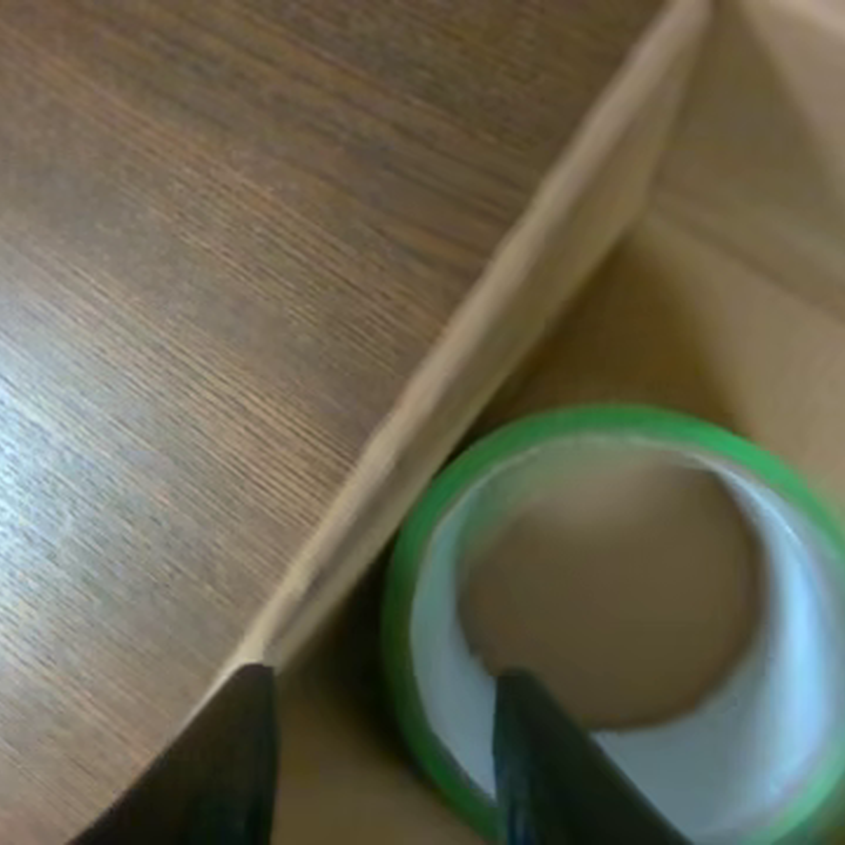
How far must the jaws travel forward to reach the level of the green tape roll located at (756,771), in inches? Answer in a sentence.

The fingertips would draw level with the green tape roll located at (756,771) after a forward move of 1.2 in.

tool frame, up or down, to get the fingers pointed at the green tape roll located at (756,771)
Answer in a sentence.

In the gripper's own frame, pointing straight at the green tape roll located at (756,771) requires the gripper to move down.

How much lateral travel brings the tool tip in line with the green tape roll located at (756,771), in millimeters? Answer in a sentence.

Compared with the fingertips, the green tape roll located at (756,771) sits off to the side by 70 mm right.

